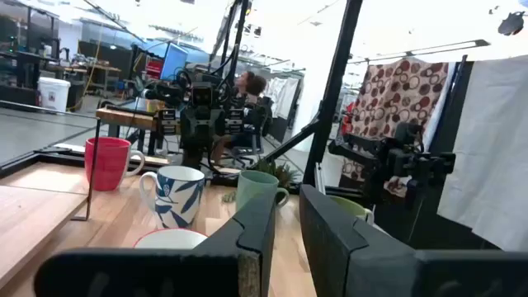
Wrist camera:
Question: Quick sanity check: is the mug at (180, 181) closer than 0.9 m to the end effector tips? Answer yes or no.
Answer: yes

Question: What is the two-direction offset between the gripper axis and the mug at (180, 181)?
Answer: left 0.154 m, down 0.143 m

